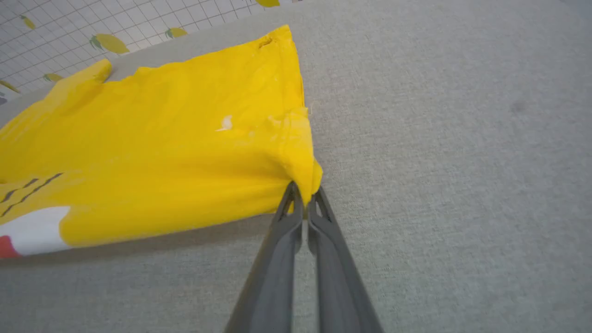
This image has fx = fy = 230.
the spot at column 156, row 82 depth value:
10 in.
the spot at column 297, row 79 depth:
8 in.
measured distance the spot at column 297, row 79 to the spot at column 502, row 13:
9 in.
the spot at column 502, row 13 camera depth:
9 in.
